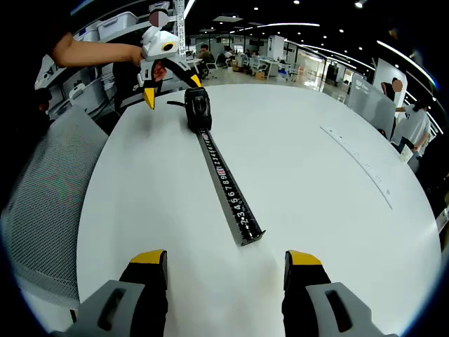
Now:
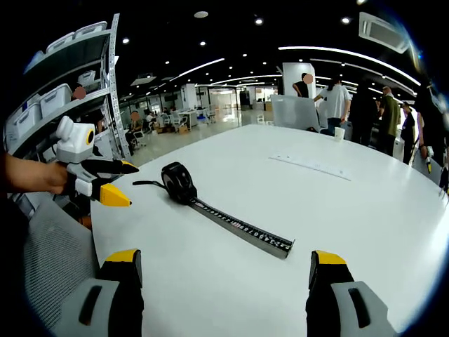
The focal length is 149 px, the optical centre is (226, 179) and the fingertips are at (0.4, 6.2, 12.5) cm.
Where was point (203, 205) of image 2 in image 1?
[208, 138]
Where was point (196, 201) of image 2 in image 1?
[204, 132]
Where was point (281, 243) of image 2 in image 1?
[249, 224]
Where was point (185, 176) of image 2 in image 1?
[200, 101]
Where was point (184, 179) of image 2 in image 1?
[198, 104]
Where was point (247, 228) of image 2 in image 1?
[228, 182]
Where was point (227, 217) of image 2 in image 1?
[219, 160]
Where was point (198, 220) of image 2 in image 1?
[194, 150]
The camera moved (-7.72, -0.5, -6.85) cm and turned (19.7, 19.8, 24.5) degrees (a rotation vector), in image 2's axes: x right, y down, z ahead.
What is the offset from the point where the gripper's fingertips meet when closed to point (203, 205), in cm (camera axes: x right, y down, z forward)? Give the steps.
In image 1: (208, 138)
Lens distortion: small
With the camera's turn undone = (208, 138) rotated by (-19.7, -19.8, -24.5) degrees = (147, 211)
Disparity in x = 147 - 203 = -56 px
Pixels from centre = 147 - 226 = -79 px
Depth = (focal length * move right - pixels from centre * move ahead) / disparity = (149 * (-7.72) - (-79) * (-6.85)) / (-56) = (-1150.28 - 541.15) / (-56) = -1691.43 / (-56) = 30.2 cm
Right of the camera ~ -4.8 cm
Down from the camera ~ 5.4 cm
Offset = (right, down, depth) - fingertips = (-4.8, 5.4, 30.2) - (0.4, 6.2, 12.5) = (-5.2, -0.8, 17.7) cm
Between the fingers? no
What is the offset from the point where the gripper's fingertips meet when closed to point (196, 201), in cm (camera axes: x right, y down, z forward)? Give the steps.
In image 1: (204, 132)
Lens distortion: small
With the camera's turn undone = (204, 132) rotated by (-19.7, -19.8, -24.5) degrees = (140, 207)
Disparity in x = 140 - 196 = -56 px
Pixels from centre = 140 - 226 = -86 px
Depth = (focal length * move right - pixels from centre * move ahead) / disparity = (149 * (-7.72) - (-86) * (-6.85)) / (-56) = (-1150.28 - 589.1) / (-56) = -1739.38 / (-56) = 31.1 cm
Right of the camera ~ -6.5 cm
Down from the camera ~ 4.8 cm
Offset = (right, down, depth) - fingertips = (-6.5, 4.8, 31.1) - (0.4, 6.2, 12.5) = (-6.9, -1.4, 18.6) cm
Between the fingers? no
